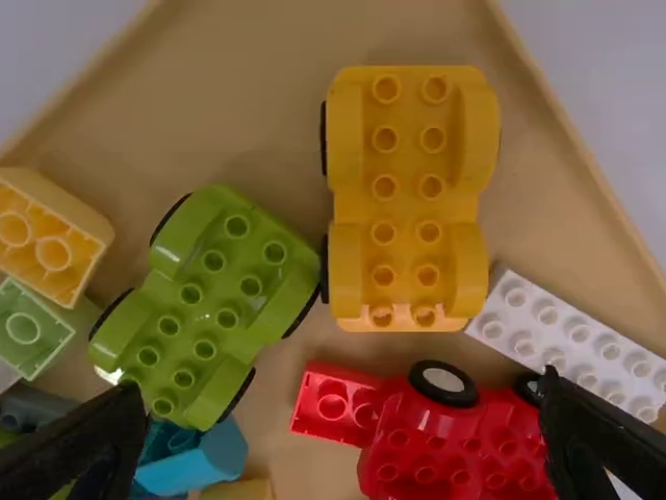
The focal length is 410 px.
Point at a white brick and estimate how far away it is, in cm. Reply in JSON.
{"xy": [571, 338], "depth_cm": 16.8}
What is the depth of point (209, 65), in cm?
15.2
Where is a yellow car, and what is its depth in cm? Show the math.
Location: (409, 198)
Edge pixels: (413, 66), (413, 331)
Size in the image = 331 - 66 = 265 px
Physical size ≈ 9.4 cm
Depth = focal length · physical size / size in the image = 410 · 9.4 / 265 = 14.5 cm
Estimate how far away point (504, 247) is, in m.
0.168
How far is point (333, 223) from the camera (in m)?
0.148
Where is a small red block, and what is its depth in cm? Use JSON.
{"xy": [335, 405], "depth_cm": 17.7}
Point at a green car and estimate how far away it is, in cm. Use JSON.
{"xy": [209, 303], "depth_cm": 15.3}
